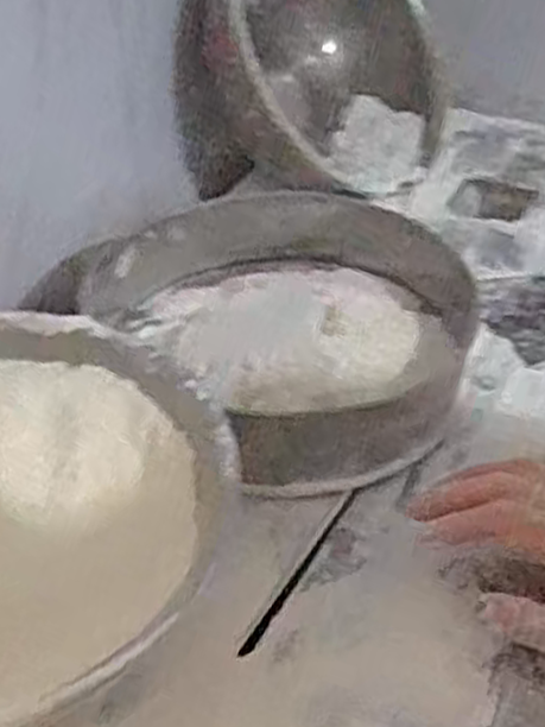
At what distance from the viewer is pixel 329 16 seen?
2.911ft

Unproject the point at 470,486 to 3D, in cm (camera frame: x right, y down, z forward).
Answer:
(10.3, 6.4, 46.6)

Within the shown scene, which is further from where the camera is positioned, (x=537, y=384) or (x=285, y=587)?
(x=537, y=384)

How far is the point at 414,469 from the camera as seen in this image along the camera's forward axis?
1.814ft

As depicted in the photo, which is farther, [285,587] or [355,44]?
[355,44]

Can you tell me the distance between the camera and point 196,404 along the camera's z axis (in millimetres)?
497

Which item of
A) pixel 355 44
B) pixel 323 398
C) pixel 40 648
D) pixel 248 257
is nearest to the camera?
pixel 40 648

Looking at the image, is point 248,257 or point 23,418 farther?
point 248,257

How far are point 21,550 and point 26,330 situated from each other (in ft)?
0.43

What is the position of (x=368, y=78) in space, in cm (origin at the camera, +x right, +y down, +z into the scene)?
(9.3, -26.8, 93.6)

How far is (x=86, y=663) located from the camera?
1.426 ft

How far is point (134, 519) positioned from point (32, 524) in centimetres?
5.5

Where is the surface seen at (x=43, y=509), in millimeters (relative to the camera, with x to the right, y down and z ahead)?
(-124, 79, 488)

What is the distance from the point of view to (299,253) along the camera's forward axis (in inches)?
27.94

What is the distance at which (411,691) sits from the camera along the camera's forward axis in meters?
0.43

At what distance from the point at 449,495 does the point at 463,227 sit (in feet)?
1.25

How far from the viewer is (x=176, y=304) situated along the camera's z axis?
2.272ft

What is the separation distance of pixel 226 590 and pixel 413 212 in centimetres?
42.9

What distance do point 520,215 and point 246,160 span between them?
0.800 ft

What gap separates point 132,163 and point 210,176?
0.08 m

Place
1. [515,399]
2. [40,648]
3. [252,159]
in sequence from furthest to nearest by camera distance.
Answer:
[252,159], [515,399], [40,648]

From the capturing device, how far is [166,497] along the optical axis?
48.1 cm

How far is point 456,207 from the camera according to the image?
84.6cm
